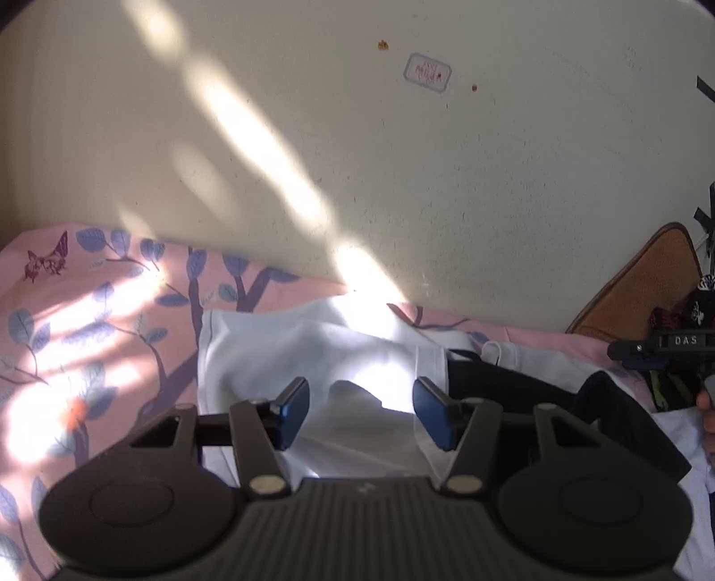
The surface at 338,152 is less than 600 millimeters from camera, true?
yes

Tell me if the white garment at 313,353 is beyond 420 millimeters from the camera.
no

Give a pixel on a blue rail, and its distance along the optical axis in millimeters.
The camera can't see the blue rail from here.

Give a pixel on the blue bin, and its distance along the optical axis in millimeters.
I can't spot any blue bin.

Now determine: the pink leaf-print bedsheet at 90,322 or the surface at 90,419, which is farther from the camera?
the pink leaf-print bedsheet at 90,322

